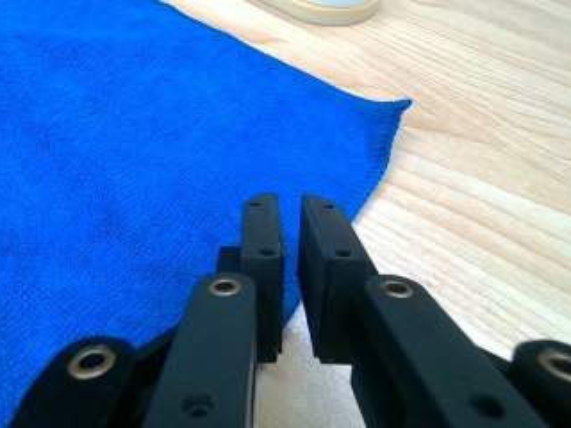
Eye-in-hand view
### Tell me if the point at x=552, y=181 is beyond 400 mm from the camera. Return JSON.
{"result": false}

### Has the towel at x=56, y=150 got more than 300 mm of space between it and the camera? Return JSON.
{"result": false}

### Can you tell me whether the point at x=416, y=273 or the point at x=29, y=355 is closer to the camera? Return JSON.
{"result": "point at x=29, y=355"}

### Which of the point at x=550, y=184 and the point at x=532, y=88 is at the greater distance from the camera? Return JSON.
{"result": "point at x=532, y=88"}

